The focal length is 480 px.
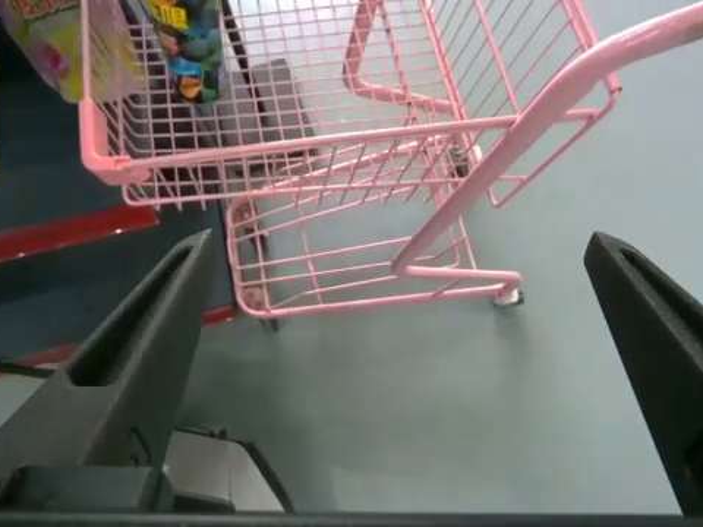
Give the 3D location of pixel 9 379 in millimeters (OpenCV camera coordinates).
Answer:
(-749, 256, 1071)

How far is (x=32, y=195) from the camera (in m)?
0.657

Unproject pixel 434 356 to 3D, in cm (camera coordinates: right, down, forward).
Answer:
(18.8, 21.1, 108.5)

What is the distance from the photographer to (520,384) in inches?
41.96

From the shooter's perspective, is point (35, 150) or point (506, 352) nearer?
point (35, 150)

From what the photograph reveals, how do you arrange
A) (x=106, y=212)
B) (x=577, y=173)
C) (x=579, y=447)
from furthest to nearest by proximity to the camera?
(x=577, y=173), (x=579, y=447), (x=106, y=212)

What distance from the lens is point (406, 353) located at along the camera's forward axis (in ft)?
3.564

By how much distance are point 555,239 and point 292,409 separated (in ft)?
2.474

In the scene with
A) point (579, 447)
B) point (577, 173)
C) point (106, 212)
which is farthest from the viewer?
point (577, 173)

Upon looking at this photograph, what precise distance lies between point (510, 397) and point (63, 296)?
983 millimetres

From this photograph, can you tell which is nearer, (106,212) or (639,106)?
(106,212)

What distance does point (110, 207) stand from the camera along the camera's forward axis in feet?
2.133

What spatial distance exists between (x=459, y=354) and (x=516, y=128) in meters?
0.764

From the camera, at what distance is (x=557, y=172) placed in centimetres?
124.1

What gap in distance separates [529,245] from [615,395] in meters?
0.393

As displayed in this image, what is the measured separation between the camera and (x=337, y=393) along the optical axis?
1065 mm

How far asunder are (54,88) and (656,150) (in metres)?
1.372

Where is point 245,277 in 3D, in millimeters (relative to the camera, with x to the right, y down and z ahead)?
(-235, 32, 1081)

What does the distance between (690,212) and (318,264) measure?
97.4 cm

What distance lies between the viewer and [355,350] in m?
1.090

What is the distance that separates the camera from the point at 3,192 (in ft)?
2.160

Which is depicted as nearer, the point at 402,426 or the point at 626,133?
the point at 402,426

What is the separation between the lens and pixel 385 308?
1.121m
